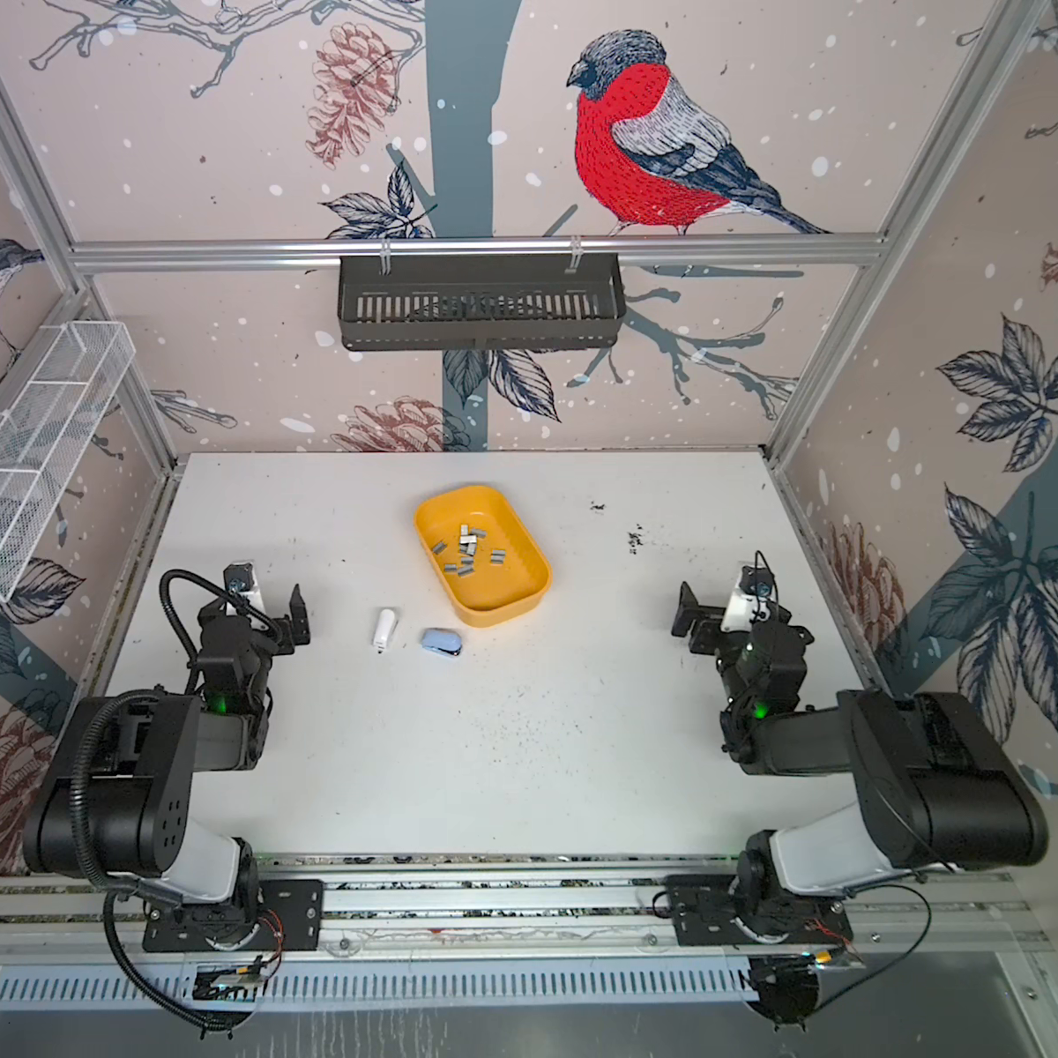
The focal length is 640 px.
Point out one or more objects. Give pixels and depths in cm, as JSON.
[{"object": "aluminium mounting rail", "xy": [559, 929], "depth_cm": 74.3}, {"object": "yellow plastic tray", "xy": [489, 565], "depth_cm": 107.8}, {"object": "black wire basket shelf", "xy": [407, 307], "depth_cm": 108.1}]
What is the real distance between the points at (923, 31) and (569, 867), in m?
1.096
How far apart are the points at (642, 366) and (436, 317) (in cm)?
38.0
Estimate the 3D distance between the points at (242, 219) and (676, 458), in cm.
87.2
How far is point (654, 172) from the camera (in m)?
0.893
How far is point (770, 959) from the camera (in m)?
0.726
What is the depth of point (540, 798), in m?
0.843
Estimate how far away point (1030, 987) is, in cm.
70.4
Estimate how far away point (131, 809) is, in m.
0.448
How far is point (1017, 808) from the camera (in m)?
0.444
